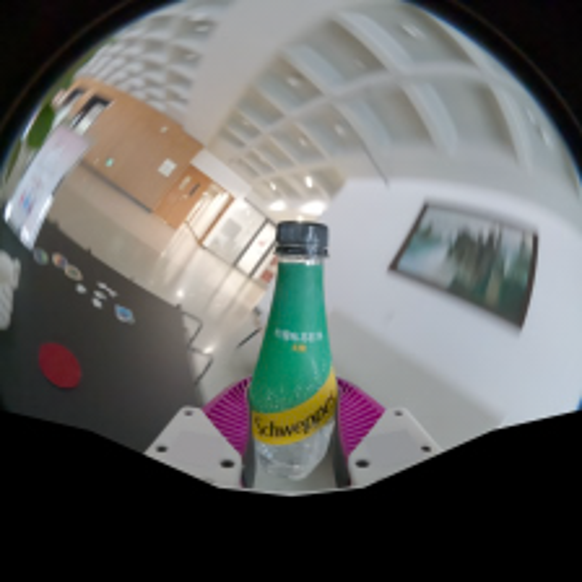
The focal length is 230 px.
How much distance separates the camera from point (203, 113)?
(a) 3.77 m
(b) 2.02 m
Answer: (a)
How much distance separates the camera from point (333, 258)?
(a) 3.07 m
(b) 1.65 m
Answer: (a)
How much distance separates the camera from point (216, 113)?
(a) 1.92 m
(b) 3.59 m
Answer: (b)
How much distance separates the camera from point (229, 214)?
(a) 6.40 m
(b) 1.72 m
(c) 3.32 m
Answer: (a)
How much distance separates the camera from point (357, 240)?
(a) 2.93 m
(b) 2.08 m
Answer: (a)
How much distance separates the camera from point (391, 385)?
(a) 1.46 m
(b) 2.68 m
Answer: (a)
